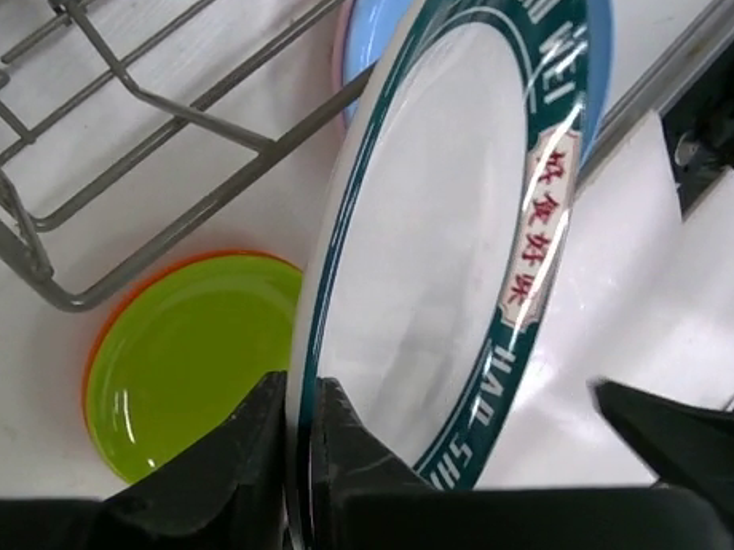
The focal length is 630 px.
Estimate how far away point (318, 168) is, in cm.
34.9
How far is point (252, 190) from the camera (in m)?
0.334
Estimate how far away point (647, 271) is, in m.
0.563
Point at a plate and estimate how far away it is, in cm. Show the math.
Position in the image: (192, 341)
Edges: (87, 428), (291, 266)
Apparent span = sqrt((291 - 87)^2 + (428 - 266)^2) = 260 px
Actual span: about 13.5 cm
Distance from the camera = focal length * actual span / apparent span = 630 * 13.5 / 260 = 32.7 cm
